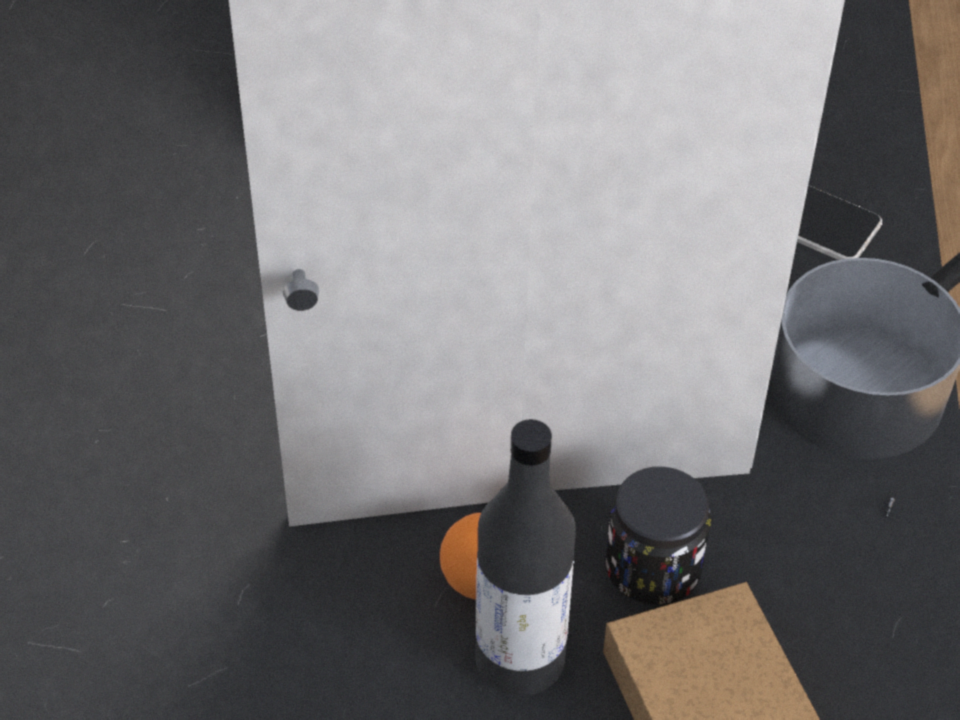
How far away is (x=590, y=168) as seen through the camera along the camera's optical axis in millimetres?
1384

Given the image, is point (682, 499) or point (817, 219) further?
point (817, 219)

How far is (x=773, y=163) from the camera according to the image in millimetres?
1403

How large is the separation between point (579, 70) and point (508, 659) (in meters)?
0.491

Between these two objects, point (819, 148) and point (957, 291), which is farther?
point (957, 291)

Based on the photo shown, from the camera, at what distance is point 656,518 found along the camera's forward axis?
5.066ft

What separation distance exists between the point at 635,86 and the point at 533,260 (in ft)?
0.608

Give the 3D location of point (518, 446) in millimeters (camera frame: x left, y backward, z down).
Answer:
(-28, -1333, 62)

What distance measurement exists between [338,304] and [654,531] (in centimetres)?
32.9

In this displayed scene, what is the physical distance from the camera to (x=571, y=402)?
5.221 feet

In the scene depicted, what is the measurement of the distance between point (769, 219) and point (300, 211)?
0.370 metres

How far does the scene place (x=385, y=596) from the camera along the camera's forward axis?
1606 millimetres

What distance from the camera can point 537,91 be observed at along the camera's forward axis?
1321mm

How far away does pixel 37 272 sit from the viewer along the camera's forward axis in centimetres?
185.7

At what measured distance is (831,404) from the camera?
166.9cm

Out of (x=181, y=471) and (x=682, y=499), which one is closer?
(x=682, y=499)

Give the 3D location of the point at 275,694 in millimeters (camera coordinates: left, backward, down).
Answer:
(171, -1541, 279)
